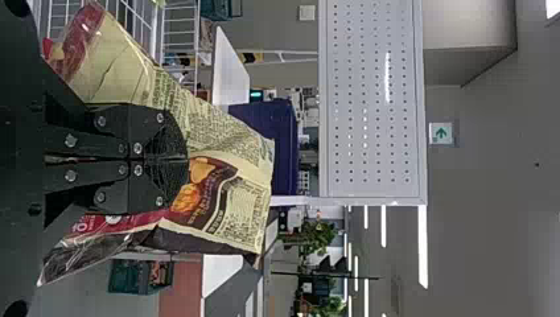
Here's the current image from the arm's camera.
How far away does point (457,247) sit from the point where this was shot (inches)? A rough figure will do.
115
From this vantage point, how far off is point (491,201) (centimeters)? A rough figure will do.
236
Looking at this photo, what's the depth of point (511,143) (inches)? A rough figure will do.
84
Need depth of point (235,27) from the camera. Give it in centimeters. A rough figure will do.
241
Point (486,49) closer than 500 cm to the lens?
yes
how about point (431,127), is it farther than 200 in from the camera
no
